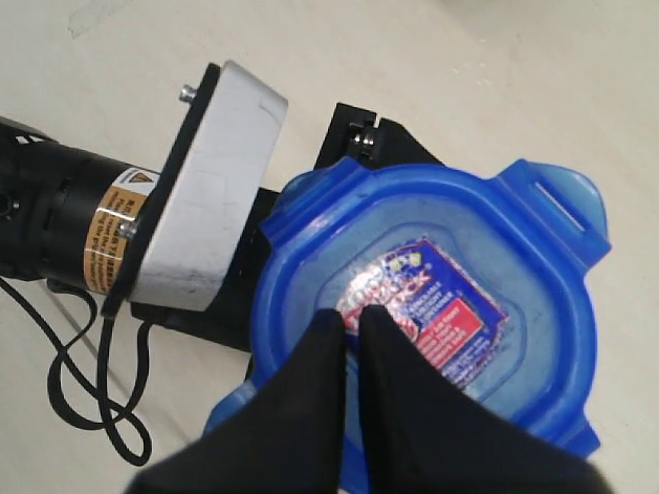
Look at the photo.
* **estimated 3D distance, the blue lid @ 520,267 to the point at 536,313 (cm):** 1.2
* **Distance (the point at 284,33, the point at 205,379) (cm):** 24.0
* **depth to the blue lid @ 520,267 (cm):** 13.9
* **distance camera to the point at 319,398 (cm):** 7.8
